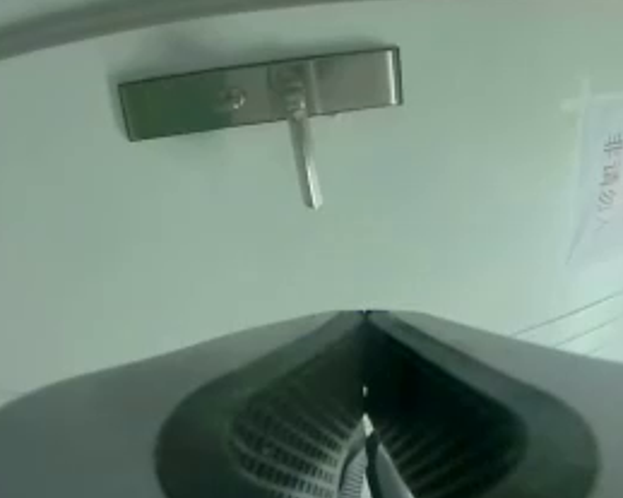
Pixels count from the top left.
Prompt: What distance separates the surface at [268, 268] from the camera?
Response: Approximately 52.1 cm.

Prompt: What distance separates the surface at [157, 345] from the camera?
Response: Approximately 57.5 cm.

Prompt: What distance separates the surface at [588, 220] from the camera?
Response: Approximately 53.4 cm.

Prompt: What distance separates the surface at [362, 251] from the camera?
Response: Approximately 51.9 cm.

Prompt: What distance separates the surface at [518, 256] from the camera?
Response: Approximately 54.8 cm.

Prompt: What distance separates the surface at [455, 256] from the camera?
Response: Approximately 53.5 cm.

